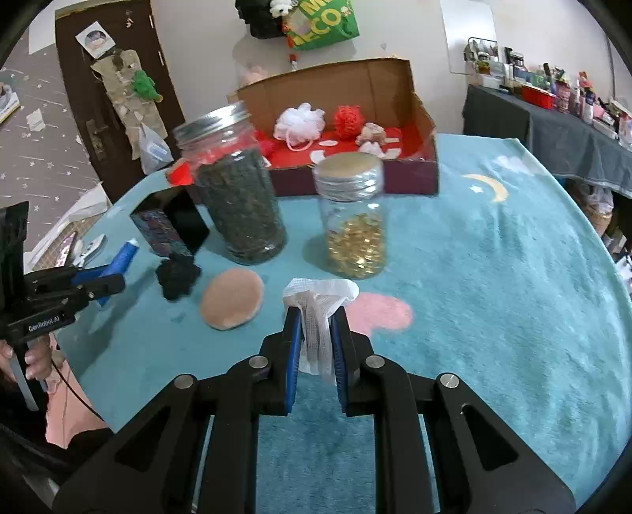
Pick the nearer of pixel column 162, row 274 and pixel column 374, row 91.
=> pixel column 162, row 274
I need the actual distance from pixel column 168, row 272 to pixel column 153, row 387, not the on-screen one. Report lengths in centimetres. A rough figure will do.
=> 10 cm
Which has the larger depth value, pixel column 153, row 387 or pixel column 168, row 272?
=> pixel column 168, row 272
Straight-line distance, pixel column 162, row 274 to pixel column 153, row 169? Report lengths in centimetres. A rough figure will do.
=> 140 cm
